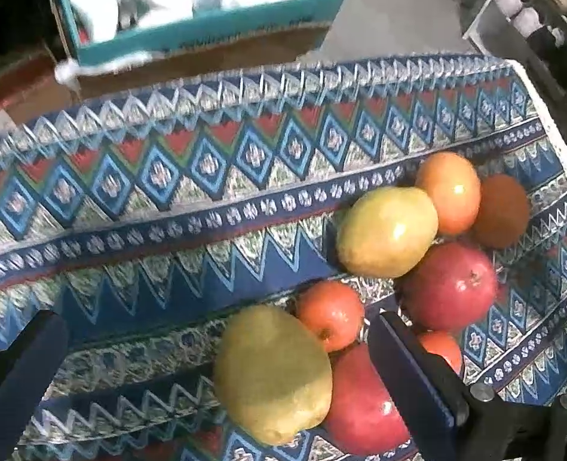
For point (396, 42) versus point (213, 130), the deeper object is point (396, 42).
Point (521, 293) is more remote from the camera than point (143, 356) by 10.5 cm.
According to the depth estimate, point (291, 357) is 18.2 cm from the camera.
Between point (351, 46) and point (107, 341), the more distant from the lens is point (351, 46).
